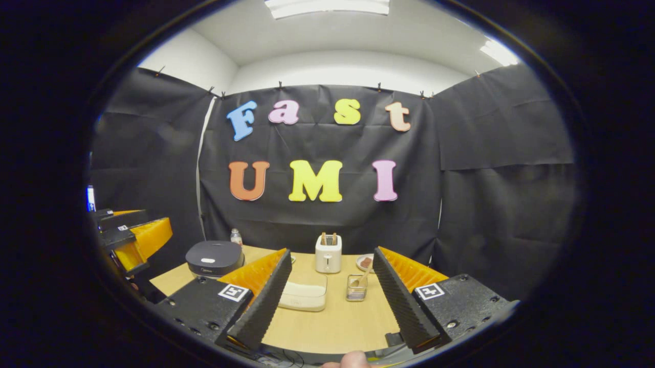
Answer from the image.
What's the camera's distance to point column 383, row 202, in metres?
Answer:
1.083 m
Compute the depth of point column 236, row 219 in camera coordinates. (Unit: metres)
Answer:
1.042 m
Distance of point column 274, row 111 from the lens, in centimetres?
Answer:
111.7 cm
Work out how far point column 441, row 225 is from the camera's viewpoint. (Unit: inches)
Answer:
39.6 in
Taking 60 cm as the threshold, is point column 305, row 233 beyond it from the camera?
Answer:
Yes
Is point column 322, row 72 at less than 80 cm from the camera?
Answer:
No
